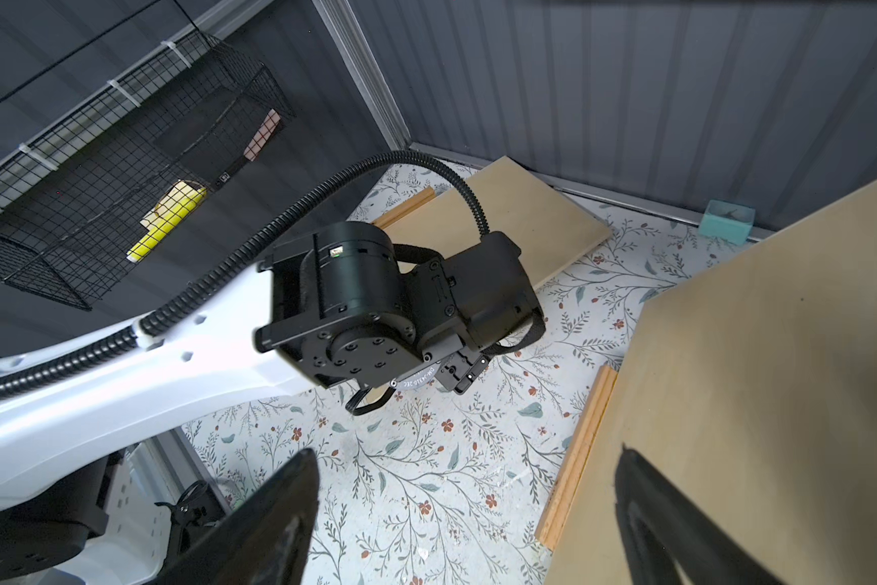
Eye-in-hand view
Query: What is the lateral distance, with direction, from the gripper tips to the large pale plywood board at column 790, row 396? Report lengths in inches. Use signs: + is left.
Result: -7.5
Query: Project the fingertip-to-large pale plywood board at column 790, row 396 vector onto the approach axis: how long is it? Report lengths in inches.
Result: 3.6
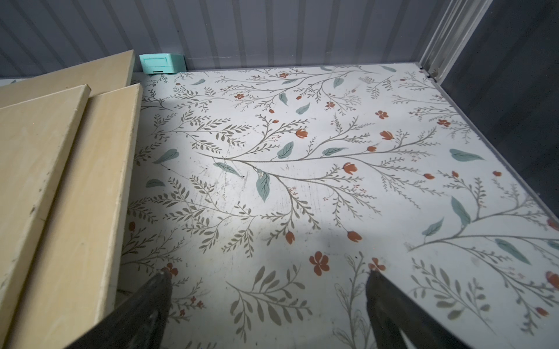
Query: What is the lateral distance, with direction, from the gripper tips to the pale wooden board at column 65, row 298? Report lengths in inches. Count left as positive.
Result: +4.5
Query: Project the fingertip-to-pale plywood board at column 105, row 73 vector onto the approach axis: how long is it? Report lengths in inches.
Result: 9.9
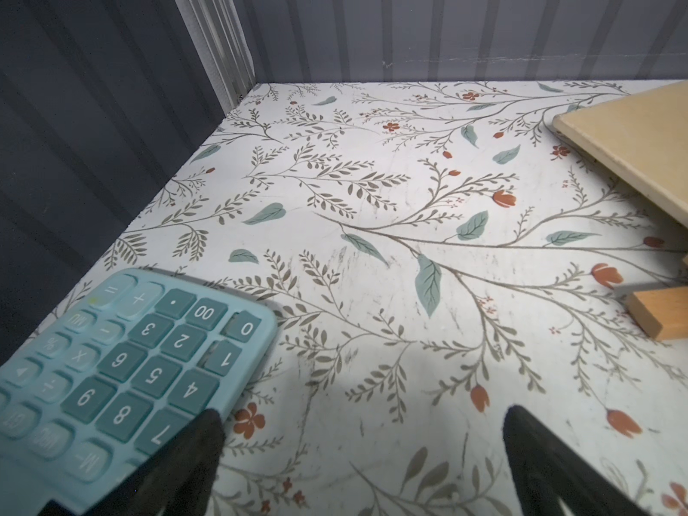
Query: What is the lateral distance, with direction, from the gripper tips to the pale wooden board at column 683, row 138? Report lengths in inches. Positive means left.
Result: -8.1
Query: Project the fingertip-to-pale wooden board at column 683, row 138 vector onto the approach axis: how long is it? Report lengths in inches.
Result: 5.3
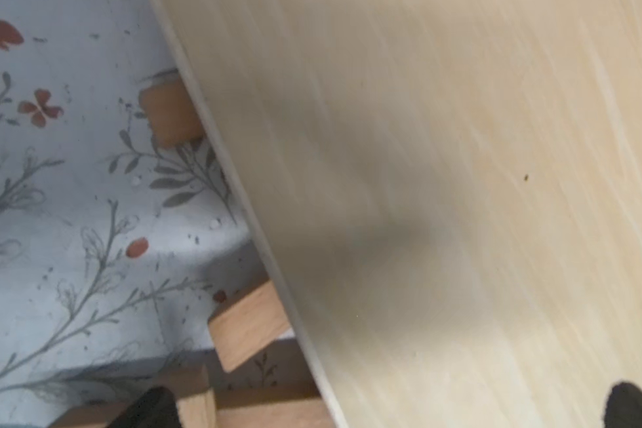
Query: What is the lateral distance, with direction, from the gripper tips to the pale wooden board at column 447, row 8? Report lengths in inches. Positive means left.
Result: -0.8
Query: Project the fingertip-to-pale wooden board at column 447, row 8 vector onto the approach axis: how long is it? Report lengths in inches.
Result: 3.7
